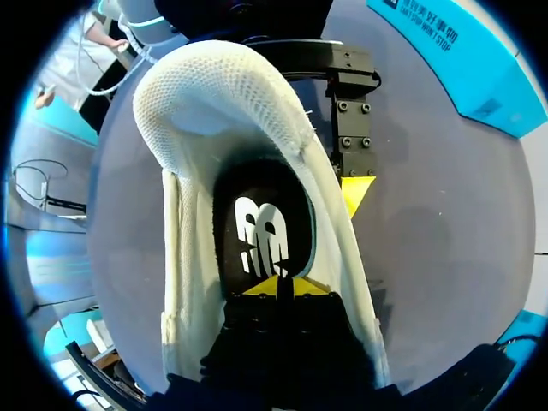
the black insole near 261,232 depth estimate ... 11.4 cm.
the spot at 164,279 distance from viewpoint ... 14.8 cm.
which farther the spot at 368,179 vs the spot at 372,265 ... The spot at 372,265.
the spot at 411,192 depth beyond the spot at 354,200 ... 3.2 cm.
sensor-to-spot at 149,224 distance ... 15.7 cm.
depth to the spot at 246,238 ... 11.3 cm.
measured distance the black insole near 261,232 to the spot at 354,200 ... 6.0 cm.
